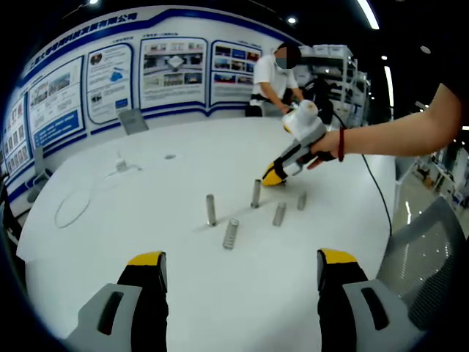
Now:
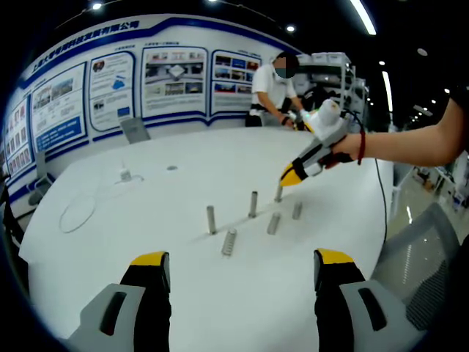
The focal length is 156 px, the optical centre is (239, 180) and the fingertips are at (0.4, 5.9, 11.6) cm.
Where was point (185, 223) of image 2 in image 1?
[184, 214]
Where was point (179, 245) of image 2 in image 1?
[178, 238]
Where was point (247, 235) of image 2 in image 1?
[249, 226]
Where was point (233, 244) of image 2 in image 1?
[234, 236]
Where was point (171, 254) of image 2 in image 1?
[168, 254]
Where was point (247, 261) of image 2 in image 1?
[249, 254]
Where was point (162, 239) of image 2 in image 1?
[160, 232]
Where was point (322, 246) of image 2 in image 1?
[326, 242]
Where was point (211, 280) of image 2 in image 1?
[211, 276]
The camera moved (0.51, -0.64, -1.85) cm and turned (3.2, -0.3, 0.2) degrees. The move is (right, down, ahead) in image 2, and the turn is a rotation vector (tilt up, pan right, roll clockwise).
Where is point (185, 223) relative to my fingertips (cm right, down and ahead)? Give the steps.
In image 1: (184, 214)
Lens distortion: small
Without the rotation = (184, 214) rotated by (-3.2, 0.3, -0.2) degrees = (184, 223)
Parallax in x = 184 - 185 = -1 px, too small to triangulate
Depth ≈ 28.8 cm
Right of the camera ≈ -10.6 cm
Down from the camera ≈ 8.6 cm
From the fingertips = (right, down, depth) - fingertips = (-10.6, 8.6, 28.8) - (0.4, 5.9, 11.6) = (-11.0, 2.7, 17.2) cm
Would the fingertips close on that exact spot? no
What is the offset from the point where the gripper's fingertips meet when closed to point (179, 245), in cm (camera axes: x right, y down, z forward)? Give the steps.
In image 1: (178, 238)
Lens distortion: too large to triangulate
Depth ≈ 23.7 cm
Right of the camera ≈ -10.3 cm
Down from the camera ≈ 11.2 cm
From the fingertips = (right, down, depth) - fingertips = (-10.3, 11.2, 23.7) - (0.4, 5.9, 11.6) = (-10.7, 5.3, 12.1) cm
Would the fingertips close on that exact spot? no
